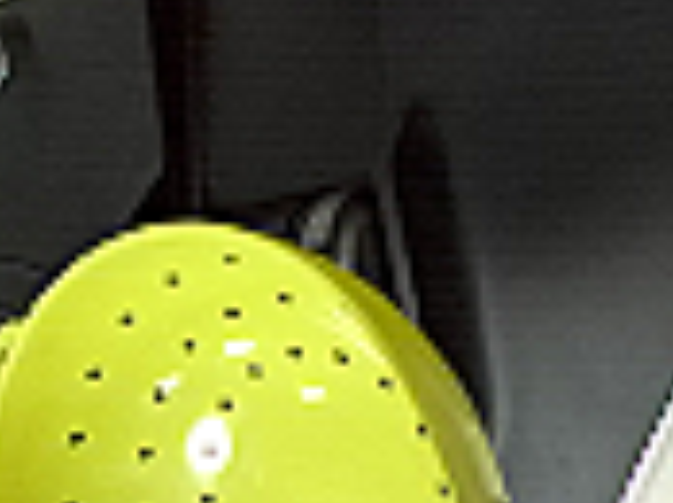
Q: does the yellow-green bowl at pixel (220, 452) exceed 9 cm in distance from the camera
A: Yes.
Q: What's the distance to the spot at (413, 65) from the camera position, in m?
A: Approximately 0.437 m.
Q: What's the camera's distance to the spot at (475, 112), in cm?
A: 41.7 cm.
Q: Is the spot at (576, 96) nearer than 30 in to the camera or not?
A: Yes.
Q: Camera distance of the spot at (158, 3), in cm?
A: It's roughly 57.0 cm from the lens.
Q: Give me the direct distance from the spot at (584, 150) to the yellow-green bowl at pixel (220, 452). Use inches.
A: About 11.3 in apart.
